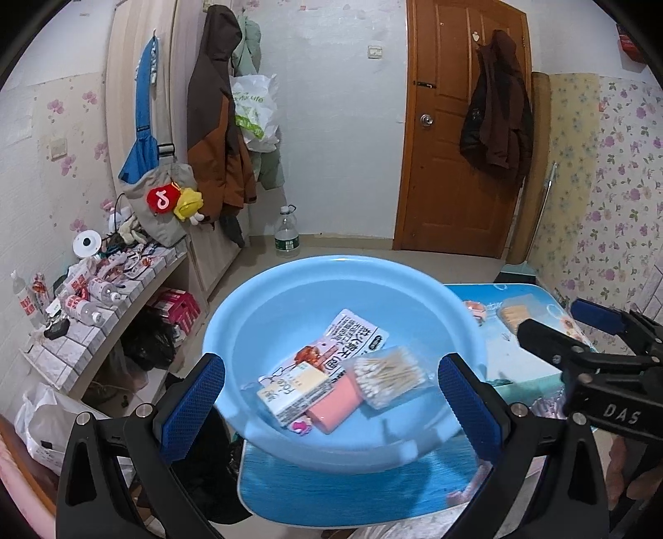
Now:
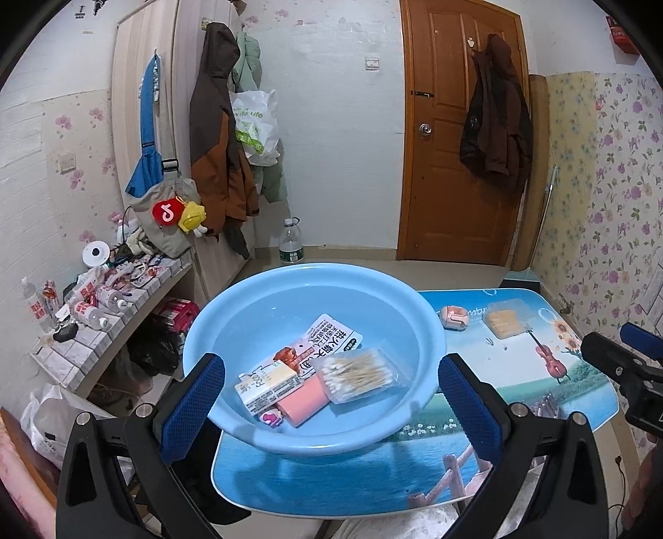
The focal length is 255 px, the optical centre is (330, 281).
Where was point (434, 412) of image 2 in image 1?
hidden
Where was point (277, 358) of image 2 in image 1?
[299, 358]
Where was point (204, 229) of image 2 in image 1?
[201, 216]
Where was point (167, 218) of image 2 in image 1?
[162, 205]
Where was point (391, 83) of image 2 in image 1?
[393, 72]
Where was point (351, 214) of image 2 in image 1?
[348, 203]
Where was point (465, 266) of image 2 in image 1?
[461, 258]
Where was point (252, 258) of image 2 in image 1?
[247, 247]
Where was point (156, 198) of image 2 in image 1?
[151, 184]
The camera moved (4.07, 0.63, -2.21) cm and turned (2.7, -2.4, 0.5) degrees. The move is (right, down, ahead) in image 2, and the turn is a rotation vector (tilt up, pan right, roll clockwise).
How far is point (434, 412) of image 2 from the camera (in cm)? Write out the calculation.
In image 1: hidden, so can't triangulate
Depth ≈ 22.9 cm
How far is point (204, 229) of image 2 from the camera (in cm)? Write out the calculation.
In image 1: (201, 216)
Lens distortion: too large to triangulate
Depth ≈ 80.8 cm
